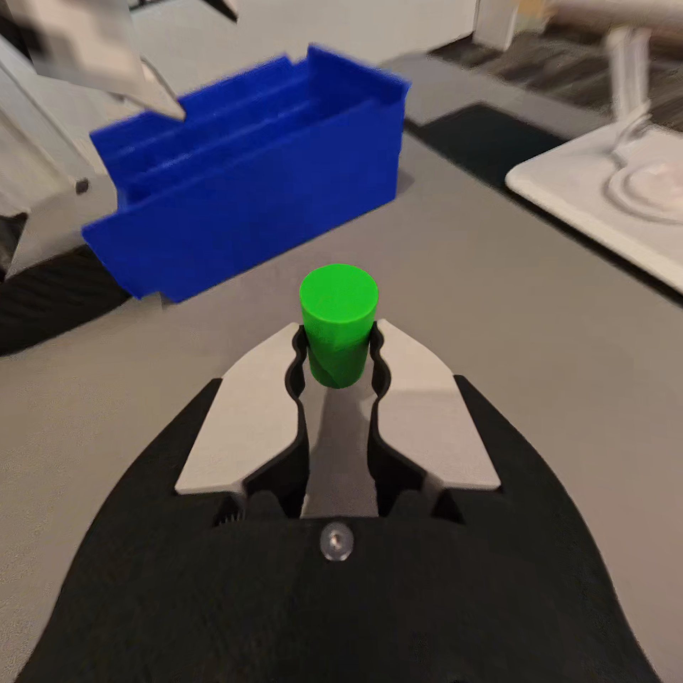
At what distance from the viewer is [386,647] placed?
0.039m

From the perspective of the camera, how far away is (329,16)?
2077 mm

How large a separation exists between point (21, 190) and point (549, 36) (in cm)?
416.1

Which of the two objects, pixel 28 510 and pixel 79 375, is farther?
pixel 79 375

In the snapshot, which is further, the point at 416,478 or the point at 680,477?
the point at 680,477

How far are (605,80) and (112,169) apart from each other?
2802 mm

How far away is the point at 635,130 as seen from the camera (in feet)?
0.889

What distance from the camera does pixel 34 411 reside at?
256mm

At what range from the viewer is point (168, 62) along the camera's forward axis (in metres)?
1.929

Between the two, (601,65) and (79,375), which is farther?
(601,65)

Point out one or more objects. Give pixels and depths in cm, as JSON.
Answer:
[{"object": "tray", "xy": [591, 207], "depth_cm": 26.0}, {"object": "green cylinder block", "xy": [337, 325], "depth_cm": 10.5}, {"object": "bin", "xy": [251, 207], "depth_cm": 25.0}, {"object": "desk", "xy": [480, 369], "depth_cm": 20.3}]

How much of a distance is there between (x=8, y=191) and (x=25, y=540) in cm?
289.8

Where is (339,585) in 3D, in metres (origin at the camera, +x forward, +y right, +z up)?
(0.045, 0.000, -0.038)

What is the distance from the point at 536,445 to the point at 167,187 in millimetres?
481

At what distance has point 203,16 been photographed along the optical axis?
185.0cm

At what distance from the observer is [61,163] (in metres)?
1.940

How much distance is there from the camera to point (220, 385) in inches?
3.59

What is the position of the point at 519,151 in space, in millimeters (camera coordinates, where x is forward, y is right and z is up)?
(329, 205, 218)
